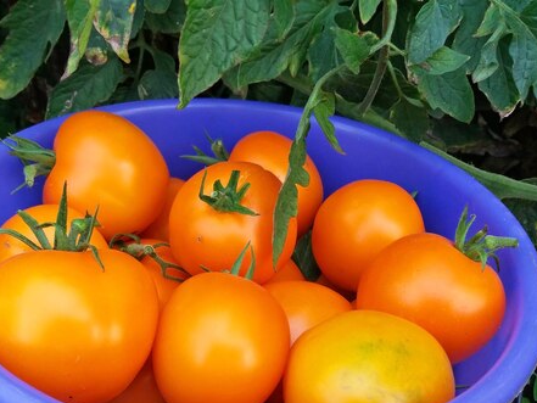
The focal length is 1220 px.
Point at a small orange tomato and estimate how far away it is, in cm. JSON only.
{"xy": [363, 375], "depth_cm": 51.1}
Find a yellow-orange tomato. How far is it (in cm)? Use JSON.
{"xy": [68, 322], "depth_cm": 50.6}
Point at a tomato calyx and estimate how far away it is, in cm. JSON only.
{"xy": [60, 231], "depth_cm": 51.9}
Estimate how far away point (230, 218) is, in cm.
57.7
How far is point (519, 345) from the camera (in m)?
0.526
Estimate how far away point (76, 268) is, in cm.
51.0
